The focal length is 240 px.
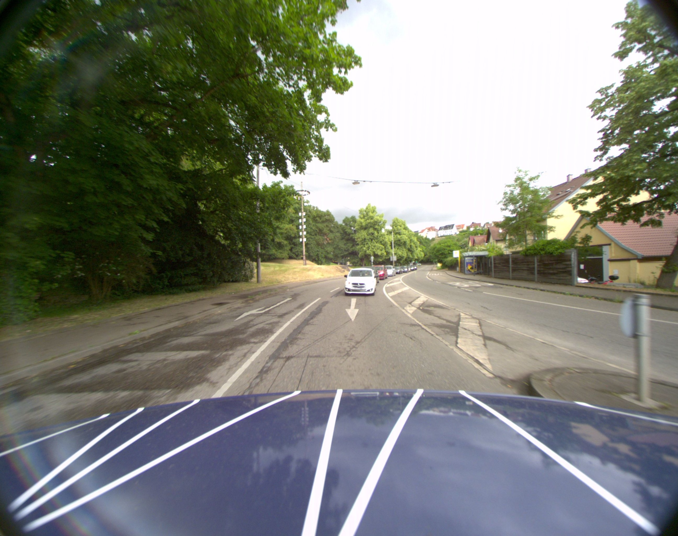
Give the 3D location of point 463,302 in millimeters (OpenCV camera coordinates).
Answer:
(5544, 1424, 10701)

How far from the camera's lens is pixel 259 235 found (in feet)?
43.2

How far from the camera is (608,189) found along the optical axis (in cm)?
1055

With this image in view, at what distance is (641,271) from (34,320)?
1421 inches

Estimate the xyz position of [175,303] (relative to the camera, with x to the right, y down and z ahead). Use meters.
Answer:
(-7.48, 1.48, 10.80)

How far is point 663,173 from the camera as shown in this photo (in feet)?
31.5

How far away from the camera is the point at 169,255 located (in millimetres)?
12005

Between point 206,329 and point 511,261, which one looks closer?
point 206,329

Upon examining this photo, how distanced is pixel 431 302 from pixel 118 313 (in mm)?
12303

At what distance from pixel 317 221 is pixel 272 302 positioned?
63547mm

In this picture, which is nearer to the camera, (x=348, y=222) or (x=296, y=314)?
(x=296, y=314)

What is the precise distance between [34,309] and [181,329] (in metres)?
4.53

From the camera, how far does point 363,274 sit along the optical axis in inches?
607

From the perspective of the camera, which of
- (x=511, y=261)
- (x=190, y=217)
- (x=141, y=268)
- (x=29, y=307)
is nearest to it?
(x=29, y=307)

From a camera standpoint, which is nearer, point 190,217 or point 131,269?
point 131,269

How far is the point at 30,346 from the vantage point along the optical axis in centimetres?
528

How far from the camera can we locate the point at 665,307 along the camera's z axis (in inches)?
300

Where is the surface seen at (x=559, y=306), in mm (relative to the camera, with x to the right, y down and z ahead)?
(8322, 1365, 9019)

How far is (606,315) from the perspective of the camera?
7.48 meters

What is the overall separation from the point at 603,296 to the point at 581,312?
383 cm

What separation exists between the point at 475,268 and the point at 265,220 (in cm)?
2218

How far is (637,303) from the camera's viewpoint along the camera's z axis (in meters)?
8.33

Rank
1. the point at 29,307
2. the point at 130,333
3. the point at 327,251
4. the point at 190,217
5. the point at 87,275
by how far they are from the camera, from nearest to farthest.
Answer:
the point at 130,333 < the point at 29,307 < the point at 87,275 < the point at 190,217 < the point at 327,251
